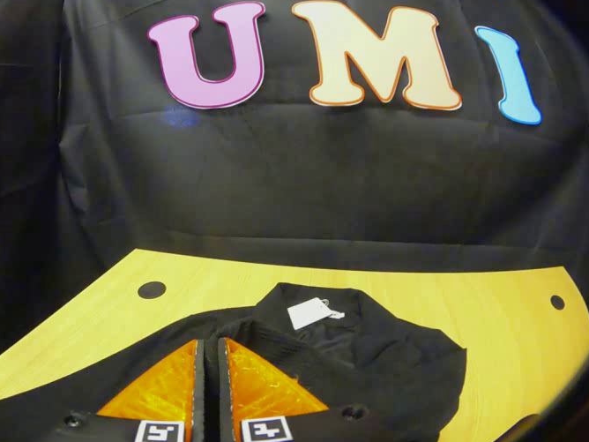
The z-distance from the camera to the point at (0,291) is 0.420 m.
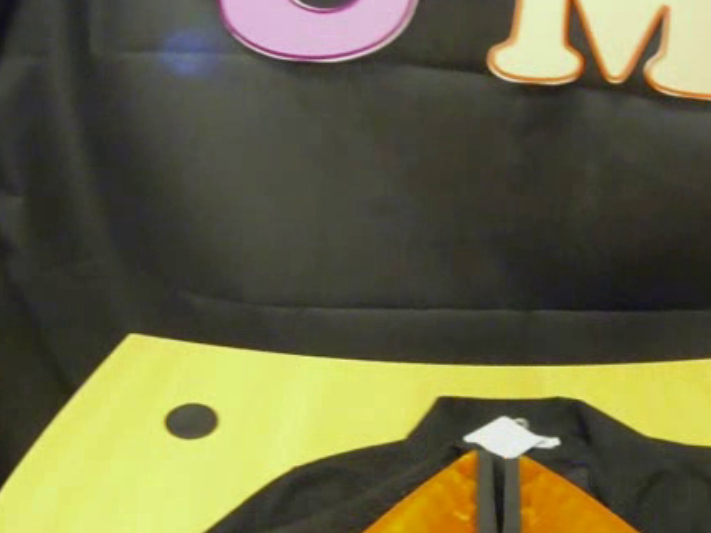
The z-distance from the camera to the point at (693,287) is 0.620 m.
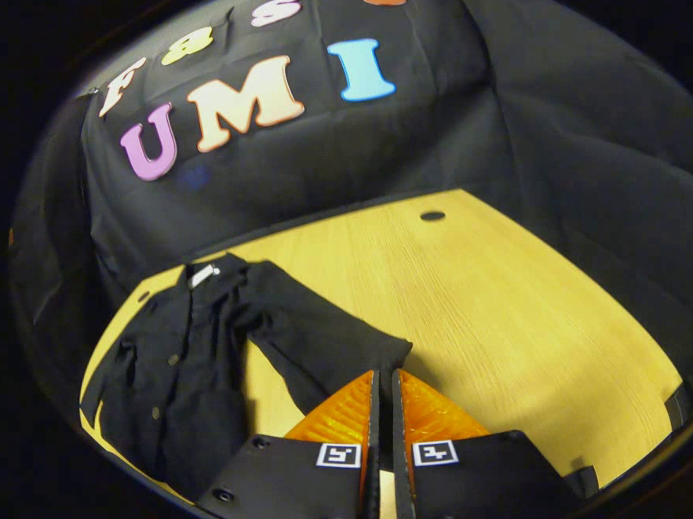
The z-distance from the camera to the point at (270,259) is 0.559 m.
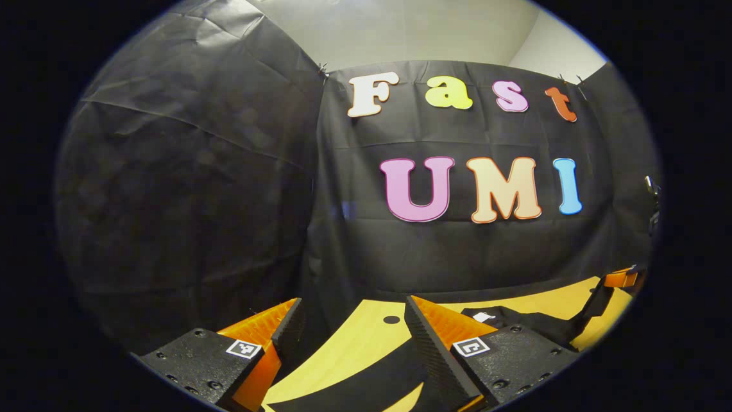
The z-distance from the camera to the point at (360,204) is 0.908 m.
